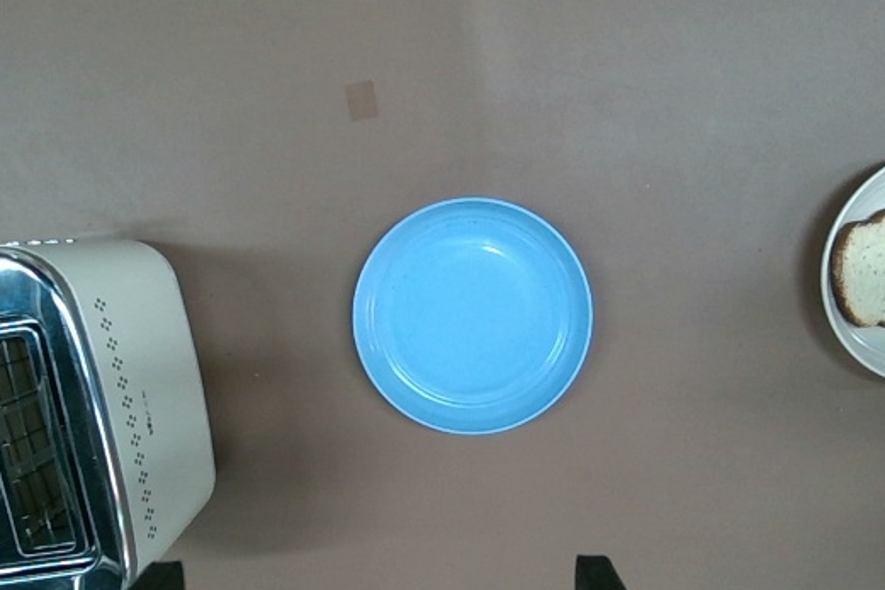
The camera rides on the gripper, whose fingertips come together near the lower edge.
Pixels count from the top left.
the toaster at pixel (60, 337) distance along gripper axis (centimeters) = 23.1
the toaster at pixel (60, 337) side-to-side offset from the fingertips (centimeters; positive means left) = 20.9
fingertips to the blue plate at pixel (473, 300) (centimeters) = 40.5
